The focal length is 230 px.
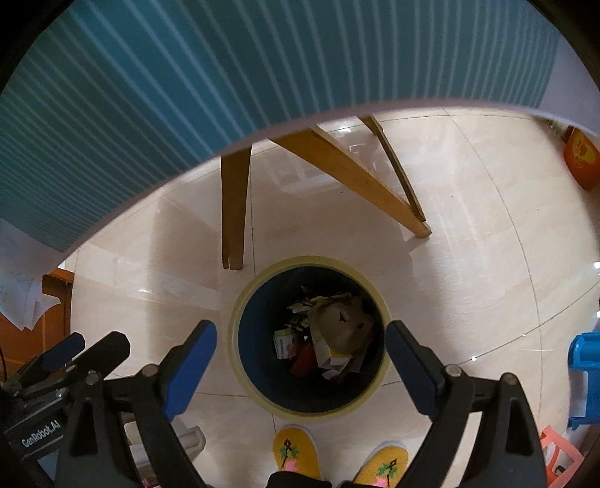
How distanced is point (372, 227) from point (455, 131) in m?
0.51

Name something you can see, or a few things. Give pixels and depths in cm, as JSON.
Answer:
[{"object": "waste bin", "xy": [240, 360], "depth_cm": 30.7}]

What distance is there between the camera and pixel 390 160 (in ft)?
1.42

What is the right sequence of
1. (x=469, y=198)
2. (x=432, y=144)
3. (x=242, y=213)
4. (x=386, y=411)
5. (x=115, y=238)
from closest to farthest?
(x=242, y=213)
(x=386, y=411)
(x=469, y=198)
(x=432, y=144)
(x=115, y=238)

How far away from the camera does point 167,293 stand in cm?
69.6

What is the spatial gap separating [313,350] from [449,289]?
351 millimetres

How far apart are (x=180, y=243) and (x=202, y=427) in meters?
0.63

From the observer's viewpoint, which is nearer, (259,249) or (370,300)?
(370,300)

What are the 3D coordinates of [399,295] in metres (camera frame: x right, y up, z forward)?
(0.231, -0.086, 0.499)

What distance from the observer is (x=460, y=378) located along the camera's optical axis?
0.06 metres

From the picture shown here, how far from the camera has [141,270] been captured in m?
0.77

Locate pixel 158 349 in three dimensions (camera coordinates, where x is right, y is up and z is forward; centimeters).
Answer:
(-50.0, -32.1, 64.8)

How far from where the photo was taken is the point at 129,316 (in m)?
0.73

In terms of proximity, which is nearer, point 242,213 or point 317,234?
point 242,213

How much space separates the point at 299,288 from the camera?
42.4cm

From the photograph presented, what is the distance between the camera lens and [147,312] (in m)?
0.70

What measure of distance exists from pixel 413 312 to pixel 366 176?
0.35m

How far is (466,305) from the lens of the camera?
1.443ft
